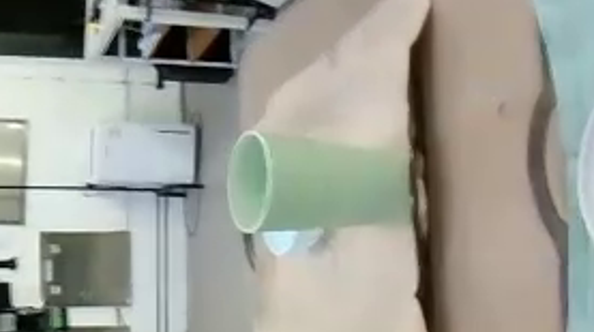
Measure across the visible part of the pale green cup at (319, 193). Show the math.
Actual span: about 7.7 cm
Endpoints: (319, 142), (319, 228)
Span in pixels = 228 - 142 = 86 px
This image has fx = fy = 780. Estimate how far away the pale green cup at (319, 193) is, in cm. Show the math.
Distance = focal length * actual span / span in pixels = 780 * 7.7 / 86 = 69.8 cm
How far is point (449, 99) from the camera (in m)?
0.635
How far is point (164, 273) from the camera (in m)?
4.450
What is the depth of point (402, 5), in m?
0.699
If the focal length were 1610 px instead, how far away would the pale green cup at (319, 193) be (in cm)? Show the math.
Distance = focal length * actual span / span in pixels = 1610 * 7.7 / 86 = 144.2 cm
